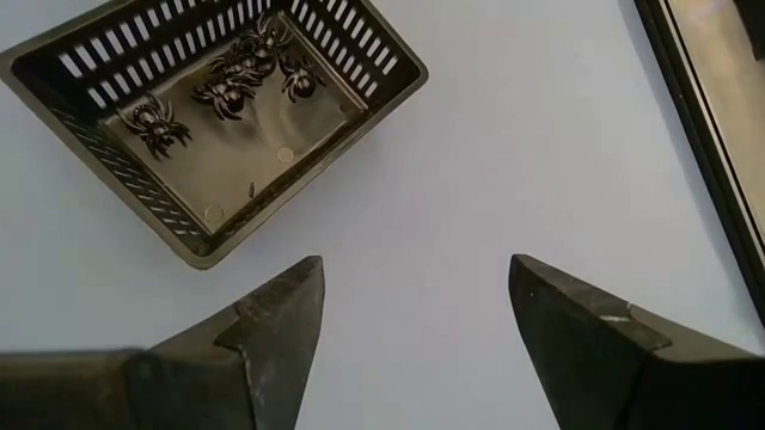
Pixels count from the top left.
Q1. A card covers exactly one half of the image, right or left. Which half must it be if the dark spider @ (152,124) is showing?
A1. right

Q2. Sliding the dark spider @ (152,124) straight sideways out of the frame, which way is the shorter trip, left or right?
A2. left

